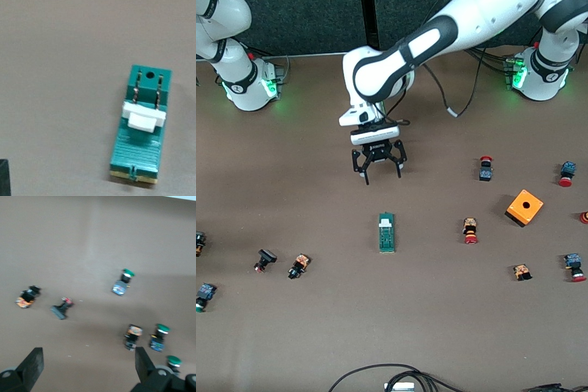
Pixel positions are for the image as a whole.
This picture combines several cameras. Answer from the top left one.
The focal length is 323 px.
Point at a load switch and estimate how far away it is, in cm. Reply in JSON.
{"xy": [143, 123], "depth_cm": 28.2}
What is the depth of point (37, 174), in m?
0.303
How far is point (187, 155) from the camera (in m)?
0.314
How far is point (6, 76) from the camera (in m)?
0.377
